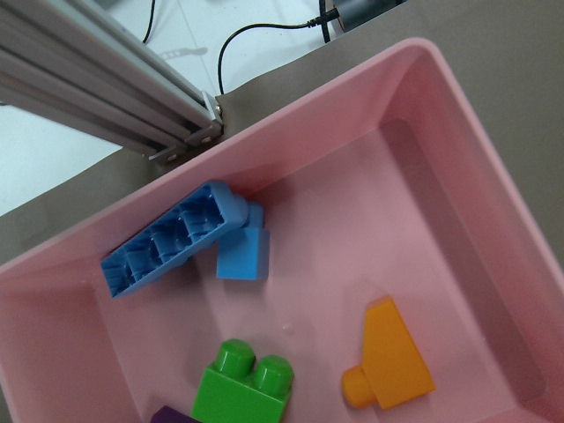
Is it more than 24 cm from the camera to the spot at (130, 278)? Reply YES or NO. YES
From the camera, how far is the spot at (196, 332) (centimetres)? 33.6 cm
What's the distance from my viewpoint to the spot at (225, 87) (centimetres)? 46.3 cm
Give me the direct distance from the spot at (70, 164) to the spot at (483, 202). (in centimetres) 46.7 cm
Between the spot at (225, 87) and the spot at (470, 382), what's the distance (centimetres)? 37.2 cm
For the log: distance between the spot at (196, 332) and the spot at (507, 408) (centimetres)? 23.6 cm
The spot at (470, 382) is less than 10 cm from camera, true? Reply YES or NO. NO
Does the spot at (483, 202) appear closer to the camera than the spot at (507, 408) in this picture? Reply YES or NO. YES
